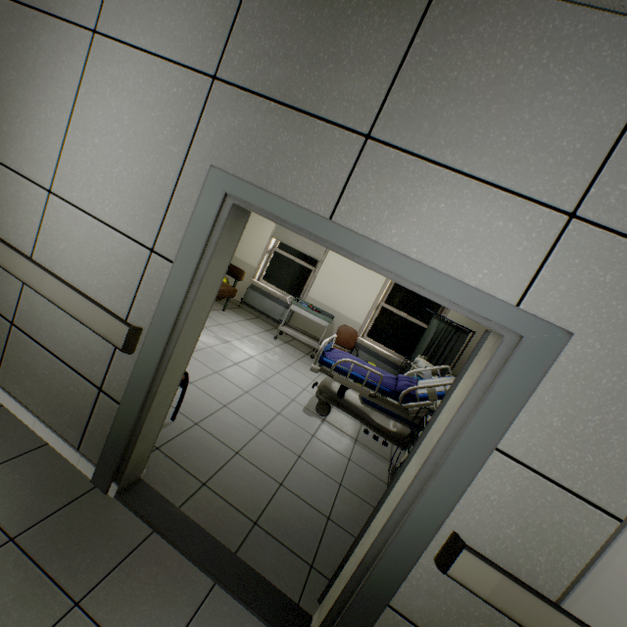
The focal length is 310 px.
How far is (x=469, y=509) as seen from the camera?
145 centimetres

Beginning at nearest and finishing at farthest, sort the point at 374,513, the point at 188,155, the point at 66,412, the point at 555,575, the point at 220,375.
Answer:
the point at 555,575, the point at 188,155, the point at 374,513, the point at 66,412, the point at 220,375

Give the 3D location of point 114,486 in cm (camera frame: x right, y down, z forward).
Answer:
(-131, 114, 207)

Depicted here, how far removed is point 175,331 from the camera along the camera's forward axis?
1.85 meters

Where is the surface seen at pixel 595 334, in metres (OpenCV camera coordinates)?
(1.14, 0.08, 1.26)

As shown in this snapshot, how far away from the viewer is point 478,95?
4.34 ft

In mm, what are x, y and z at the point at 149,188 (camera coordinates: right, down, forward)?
(-965, -735, 1844)

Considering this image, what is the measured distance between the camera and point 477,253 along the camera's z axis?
1.37m

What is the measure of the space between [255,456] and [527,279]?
2.73m

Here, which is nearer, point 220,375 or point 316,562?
point 316,562

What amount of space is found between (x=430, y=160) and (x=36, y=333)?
273 centimetres

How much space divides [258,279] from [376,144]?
6.03 metres

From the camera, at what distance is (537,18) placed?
1246mm

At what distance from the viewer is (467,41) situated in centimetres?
132

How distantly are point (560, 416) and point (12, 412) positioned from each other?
3419 millimetres

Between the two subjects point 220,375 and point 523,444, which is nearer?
point 523,444

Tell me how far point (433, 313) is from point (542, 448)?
463cm

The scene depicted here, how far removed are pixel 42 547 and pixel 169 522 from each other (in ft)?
2.13

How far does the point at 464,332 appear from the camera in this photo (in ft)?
18.9

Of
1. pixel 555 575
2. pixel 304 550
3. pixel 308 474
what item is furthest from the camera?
pixel 308 474

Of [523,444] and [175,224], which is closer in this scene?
[523,444]

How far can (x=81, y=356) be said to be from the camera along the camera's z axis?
2096mm

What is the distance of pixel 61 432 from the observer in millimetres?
2205
